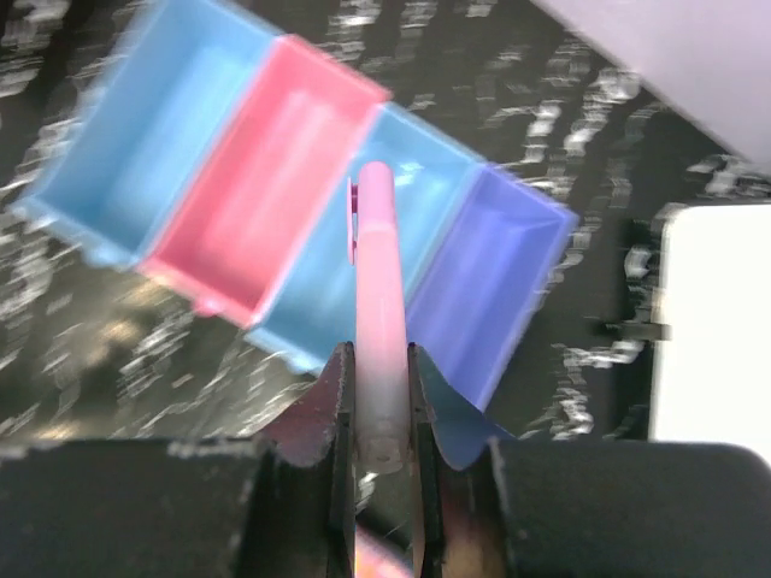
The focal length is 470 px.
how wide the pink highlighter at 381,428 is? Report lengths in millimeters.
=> 13 millimeters.
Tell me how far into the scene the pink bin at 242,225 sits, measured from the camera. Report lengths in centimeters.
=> 35.0 centimeters.
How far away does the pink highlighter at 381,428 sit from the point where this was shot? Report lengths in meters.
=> 0.107 meters.
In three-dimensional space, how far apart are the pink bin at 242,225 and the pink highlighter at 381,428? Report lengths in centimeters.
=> 27.8 centimeters.
